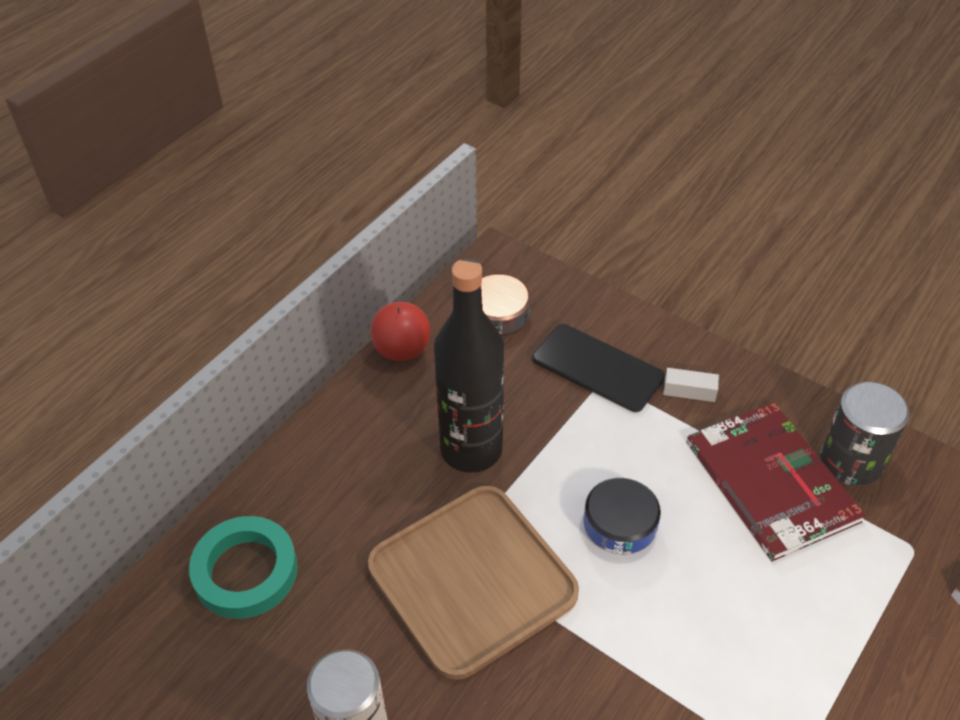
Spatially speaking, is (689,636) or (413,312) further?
(413,312)

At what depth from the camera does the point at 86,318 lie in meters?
2.310

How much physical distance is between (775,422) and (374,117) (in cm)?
177.4

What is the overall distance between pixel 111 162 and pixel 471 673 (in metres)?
1.907

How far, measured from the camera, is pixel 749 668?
1.092 m

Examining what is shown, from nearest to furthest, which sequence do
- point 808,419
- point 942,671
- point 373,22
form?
point 942,671 < point 808,419 < point 373,22

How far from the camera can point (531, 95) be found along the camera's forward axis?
9.295 ft

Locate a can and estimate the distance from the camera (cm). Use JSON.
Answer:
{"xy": [621, 515], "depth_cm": 117.3}

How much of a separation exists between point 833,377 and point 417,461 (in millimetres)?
1222

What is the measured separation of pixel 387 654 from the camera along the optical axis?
1107 mm

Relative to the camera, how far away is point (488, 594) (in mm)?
1147

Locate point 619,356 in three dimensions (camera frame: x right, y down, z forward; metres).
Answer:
(0.180, -0.005, 1.362)

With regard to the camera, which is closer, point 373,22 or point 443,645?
point 443,645

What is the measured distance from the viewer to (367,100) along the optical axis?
2.825 meters

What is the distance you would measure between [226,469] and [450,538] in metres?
0.311

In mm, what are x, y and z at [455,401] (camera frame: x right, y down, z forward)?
(-27, 46, 1159)

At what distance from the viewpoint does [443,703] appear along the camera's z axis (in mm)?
1072

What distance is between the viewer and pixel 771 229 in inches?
97.56
